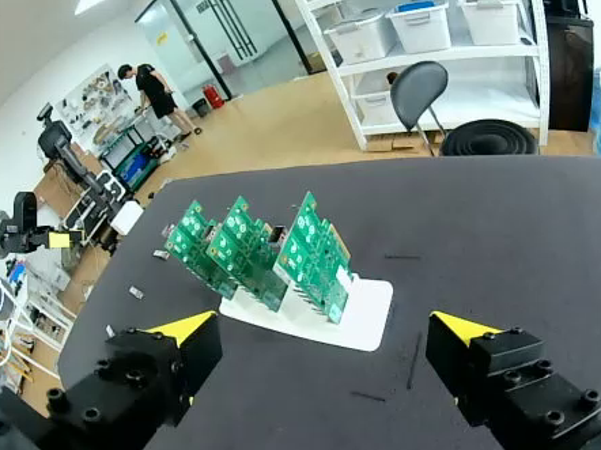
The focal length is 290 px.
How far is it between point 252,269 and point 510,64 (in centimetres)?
187.4

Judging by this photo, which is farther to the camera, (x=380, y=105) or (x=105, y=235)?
(x=105, y=235)

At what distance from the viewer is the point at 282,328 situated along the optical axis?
0.32m

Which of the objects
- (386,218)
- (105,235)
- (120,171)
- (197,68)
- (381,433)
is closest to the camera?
(381,433)

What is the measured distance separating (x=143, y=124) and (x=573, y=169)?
4.54 metres

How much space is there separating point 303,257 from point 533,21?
1466mm

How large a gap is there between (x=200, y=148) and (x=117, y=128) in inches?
61.05

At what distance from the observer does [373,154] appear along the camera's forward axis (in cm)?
165.4

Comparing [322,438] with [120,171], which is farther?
[120,171]

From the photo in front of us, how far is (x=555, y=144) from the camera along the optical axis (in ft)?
3.34

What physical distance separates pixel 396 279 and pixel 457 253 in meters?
0.07

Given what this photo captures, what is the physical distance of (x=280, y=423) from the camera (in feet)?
0.80

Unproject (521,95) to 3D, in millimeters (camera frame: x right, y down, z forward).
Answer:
(1260, -758, 1173)

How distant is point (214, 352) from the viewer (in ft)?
0.35

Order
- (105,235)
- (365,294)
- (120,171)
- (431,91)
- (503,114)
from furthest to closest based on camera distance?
1. (120,171)
2. (105,235)
3. (503,114)
4. (431,91)
5. (365,294)

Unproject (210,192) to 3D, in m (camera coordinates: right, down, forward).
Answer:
(-0.211, -0.074, 0.644)

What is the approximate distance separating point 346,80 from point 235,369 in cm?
157.6

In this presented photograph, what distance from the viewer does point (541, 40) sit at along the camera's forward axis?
0.71 metres

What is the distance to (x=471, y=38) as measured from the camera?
3.248ft

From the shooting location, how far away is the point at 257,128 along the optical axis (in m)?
2.75

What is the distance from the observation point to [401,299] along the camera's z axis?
0.28 metres

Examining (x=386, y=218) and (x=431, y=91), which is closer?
(x=386, y=218)

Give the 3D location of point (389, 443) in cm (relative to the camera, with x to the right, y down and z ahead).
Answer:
(7.0, 19.2, 18.6)
